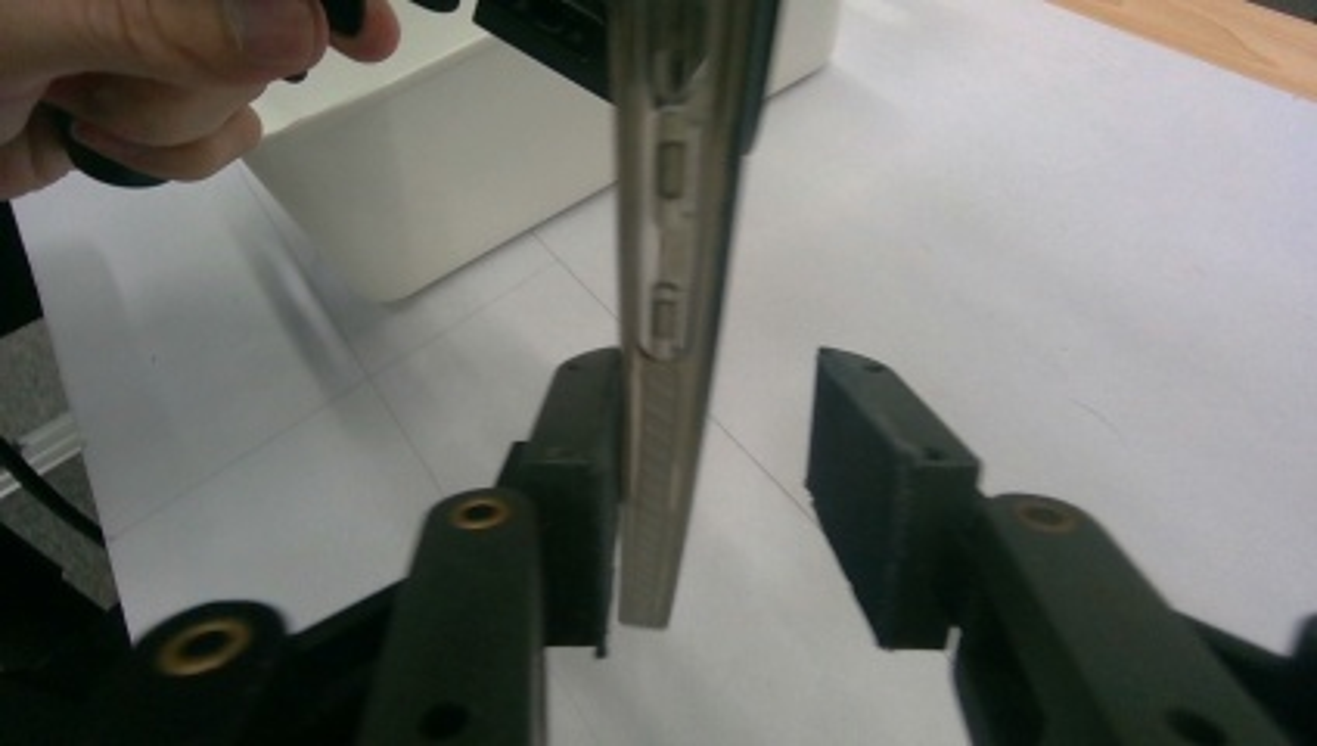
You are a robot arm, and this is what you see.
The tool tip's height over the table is 11.4 cm.
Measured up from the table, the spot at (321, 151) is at 8.1 cm.
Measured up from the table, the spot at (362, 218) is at 5.0 cm.
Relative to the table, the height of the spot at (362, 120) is 8.5 cm.
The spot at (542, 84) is 6.6 cm above the table.
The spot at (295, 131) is 9.1 cm above the table.
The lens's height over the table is 21.3 cm.
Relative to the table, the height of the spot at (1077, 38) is 0.0 cm.
